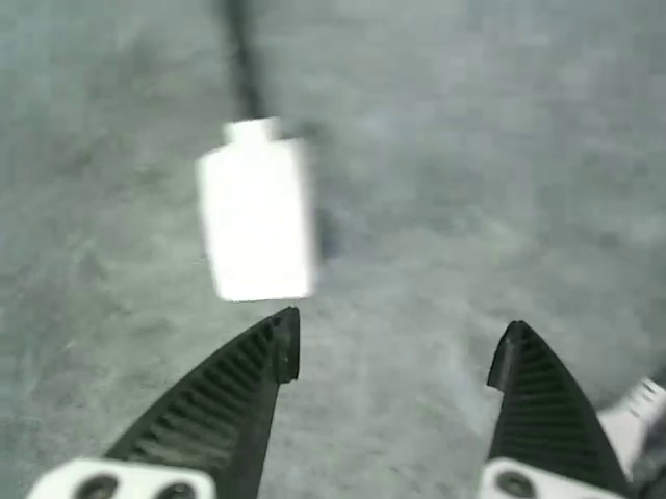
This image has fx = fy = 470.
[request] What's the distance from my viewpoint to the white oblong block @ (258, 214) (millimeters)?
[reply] 141 millimeters.
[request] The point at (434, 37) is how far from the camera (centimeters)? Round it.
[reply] 14 centimeters.
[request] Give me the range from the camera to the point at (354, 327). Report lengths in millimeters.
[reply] 177 millimeters.
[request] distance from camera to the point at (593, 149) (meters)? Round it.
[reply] 0.15 meters.
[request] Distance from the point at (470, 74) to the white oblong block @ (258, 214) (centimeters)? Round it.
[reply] 8 centimeters.
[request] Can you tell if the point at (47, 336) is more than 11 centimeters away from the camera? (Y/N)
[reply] Y.
